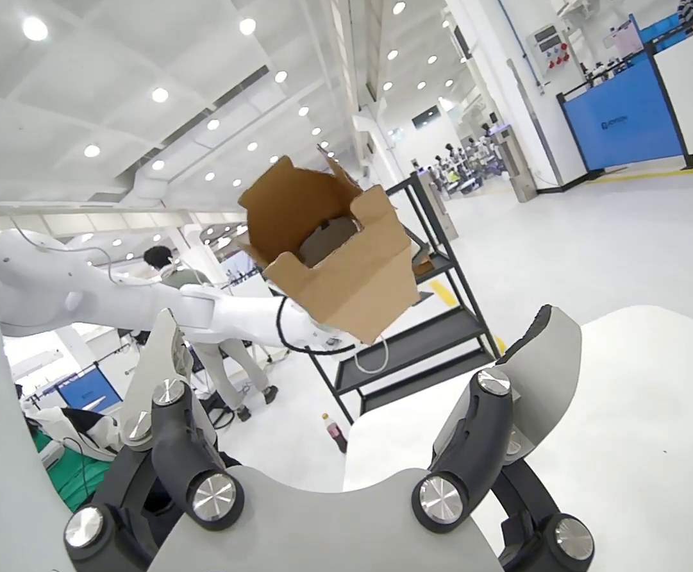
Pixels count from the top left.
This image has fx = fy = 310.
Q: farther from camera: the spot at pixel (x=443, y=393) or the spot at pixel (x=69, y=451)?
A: spot at pixel (x=69, y=451)
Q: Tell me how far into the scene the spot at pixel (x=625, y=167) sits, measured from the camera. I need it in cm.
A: 361
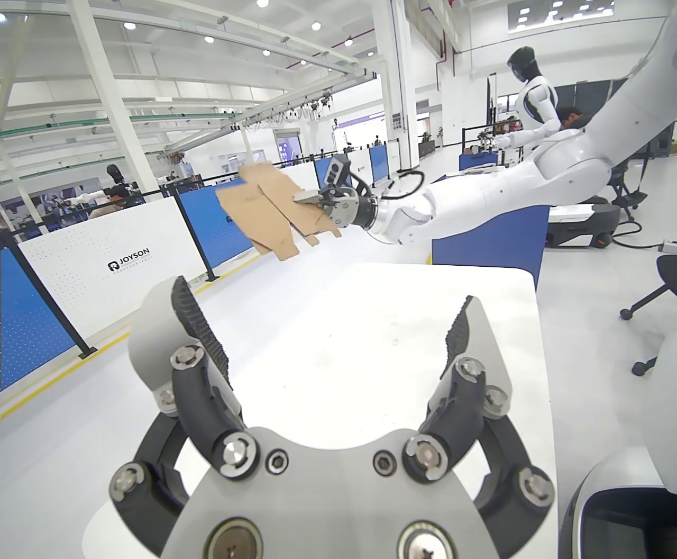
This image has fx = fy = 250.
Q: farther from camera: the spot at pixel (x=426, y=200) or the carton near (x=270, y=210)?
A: spot at pixel (x=426, y=200)
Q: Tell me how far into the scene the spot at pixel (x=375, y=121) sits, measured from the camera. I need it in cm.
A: 633
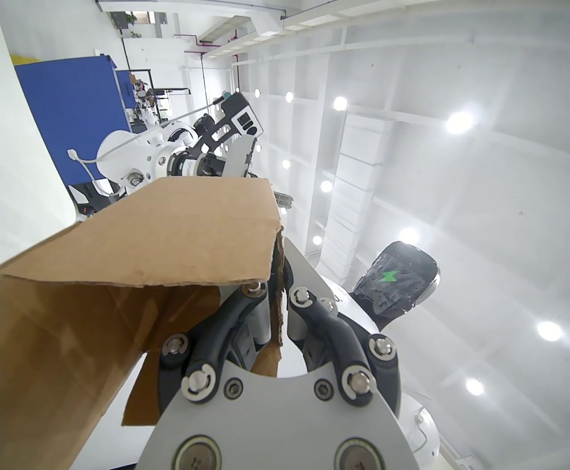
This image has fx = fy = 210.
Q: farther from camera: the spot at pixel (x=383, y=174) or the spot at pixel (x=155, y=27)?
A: spot at pixel (x=155, y=27)
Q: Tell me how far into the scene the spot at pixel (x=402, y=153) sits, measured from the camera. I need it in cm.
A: 400
